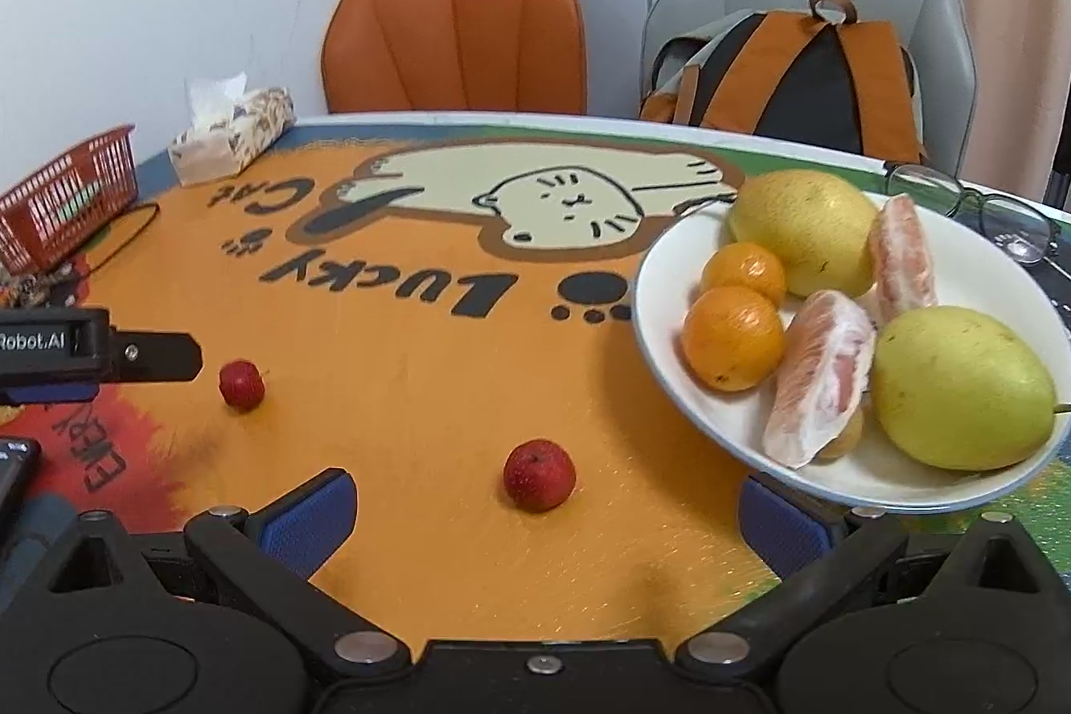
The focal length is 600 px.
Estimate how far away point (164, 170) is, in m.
0.632
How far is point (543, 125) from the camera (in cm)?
51.5
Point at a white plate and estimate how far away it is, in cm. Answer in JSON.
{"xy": [975, 276], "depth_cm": 24.5}
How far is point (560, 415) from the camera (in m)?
0.256
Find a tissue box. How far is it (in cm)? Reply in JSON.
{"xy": [211, 153], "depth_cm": 52.7}
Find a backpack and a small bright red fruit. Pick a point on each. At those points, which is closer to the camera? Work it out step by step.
Backpack: at (778, 73), depth ≈ 62.3 cm
Small bright red fruit: at (537, 469), depth ≈ 21.1 cm
Compare the depths: 21.1 < 62.3
Closer: small bright red fruit
